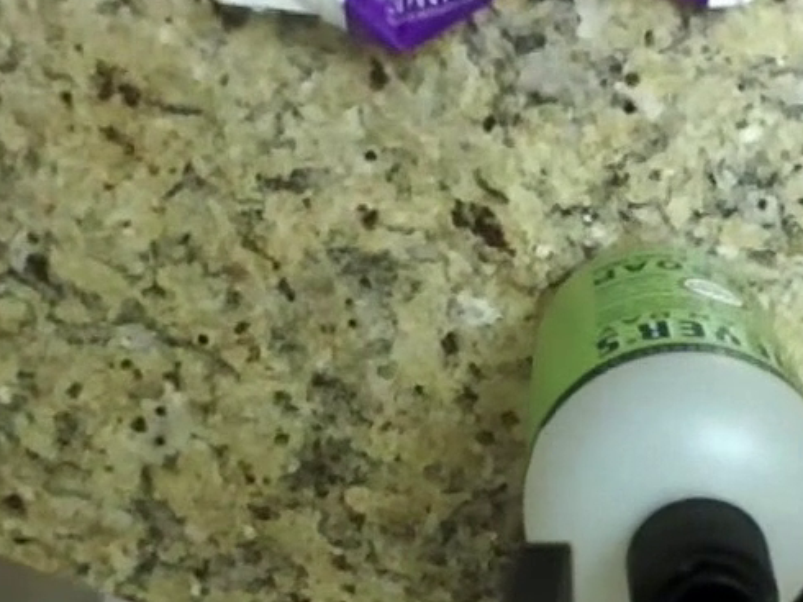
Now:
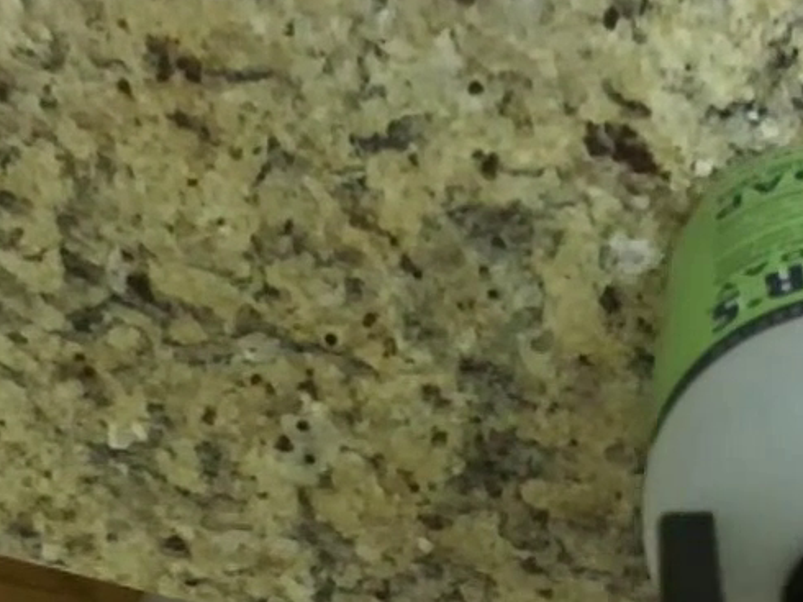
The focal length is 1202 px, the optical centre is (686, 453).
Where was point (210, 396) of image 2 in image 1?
[80, 372]
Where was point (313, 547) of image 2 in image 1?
[146, 521]
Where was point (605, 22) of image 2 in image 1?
[484, 125]
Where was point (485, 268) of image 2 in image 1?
[350, 301]
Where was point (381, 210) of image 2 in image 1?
[270, 239]
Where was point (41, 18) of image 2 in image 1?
[5, 28]
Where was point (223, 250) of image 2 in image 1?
[123, 248]
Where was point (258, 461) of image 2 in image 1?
[111, 437]
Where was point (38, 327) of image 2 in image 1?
out of view
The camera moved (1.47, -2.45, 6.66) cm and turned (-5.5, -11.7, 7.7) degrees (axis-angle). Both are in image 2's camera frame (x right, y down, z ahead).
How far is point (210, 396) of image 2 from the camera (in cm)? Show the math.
Same point in image 1: (80, 372)
Lens distortion: small
Corrected for the turn = (80, 372) rotated by (5.5, 11.7, -7.7) degrees = (347, 327)
Shift in x = 347 - 210 = 137 px
Pixels from centre = 347 - 686 = -339 px
Depth = (focal length * move right - pixels from centre * move ahead) / shift = (1202 * 1.47 - (-339) * 6.66) / 137 = (1766.94 - (-2257.74)) / 137 = 4024.68 / 137 = 29.4 cm
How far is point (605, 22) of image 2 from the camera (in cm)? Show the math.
Same point in image 1: (484, 125)
Lens distortion: small
Corrected for the turn = (484, 125) rotated by (5.5, 11.7, -7.7) degrees = (678, 18)
Shift in x = 678 - 605 = 73 px
Pixels from centre = 678 - 686 = -8 px
Depth = (focal length * move right - pixels from centre * move ahead) / shift = (1202 * 1.47 - (-8) * 6.66) / 73 = (1766.94 - (-53.28)) / 73 = 1820.22 / 73 = 24.9 cm
